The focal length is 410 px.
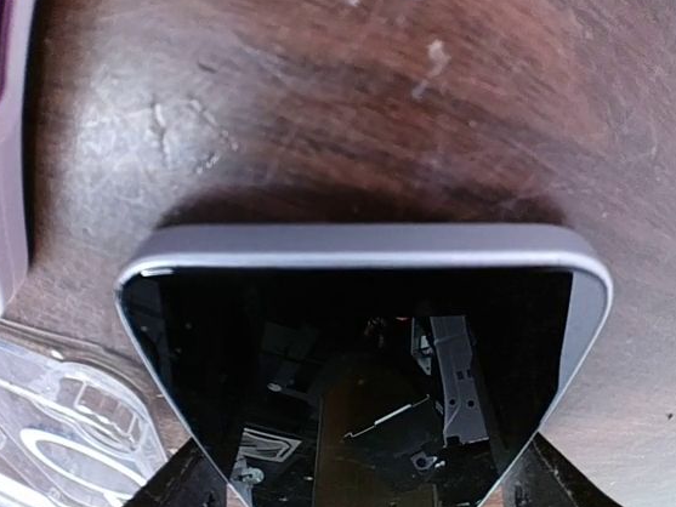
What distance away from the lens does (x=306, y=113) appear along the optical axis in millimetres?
46

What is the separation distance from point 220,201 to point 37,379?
8.3cm

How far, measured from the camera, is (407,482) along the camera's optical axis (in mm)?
86

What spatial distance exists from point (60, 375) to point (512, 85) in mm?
111

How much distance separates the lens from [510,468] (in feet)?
0.278

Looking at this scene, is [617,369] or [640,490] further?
[640,490]

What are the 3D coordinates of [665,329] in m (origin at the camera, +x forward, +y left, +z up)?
(0.070, -0.072, -0.018)

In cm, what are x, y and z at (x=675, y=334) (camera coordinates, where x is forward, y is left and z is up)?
(7.1, -7.7, -2.0)

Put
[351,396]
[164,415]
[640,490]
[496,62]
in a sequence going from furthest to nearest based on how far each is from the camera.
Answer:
[640,490] → [164,415] → [351,396] → [496,62]

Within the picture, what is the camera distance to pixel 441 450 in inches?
3.09

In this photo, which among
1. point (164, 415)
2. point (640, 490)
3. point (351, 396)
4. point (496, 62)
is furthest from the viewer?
point (640, 490)

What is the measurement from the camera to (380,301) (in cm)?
5.5

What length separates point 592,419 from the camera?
0.091 metres

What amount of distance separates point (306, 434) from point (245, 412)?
0.013 metres

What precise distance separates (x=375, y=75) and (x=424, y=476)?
8.4 cm

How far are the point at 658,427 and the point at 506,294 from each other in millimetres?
113

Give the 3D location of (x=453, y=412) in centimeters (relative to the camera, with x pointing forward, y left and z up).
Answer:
(7.1, -2.1, -3.0)

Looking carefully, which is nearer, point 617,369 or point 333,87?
point 333,87

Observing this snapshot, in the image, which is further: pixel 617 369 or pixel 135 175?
pixel 617 369

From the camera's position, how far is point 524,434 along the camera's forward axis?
0.246 feet

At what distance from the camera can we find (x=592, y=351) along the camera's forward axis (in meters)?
0.073

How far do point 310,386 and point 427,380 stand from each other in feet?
0.065

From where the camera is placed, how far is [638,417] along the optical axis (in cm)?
9.5
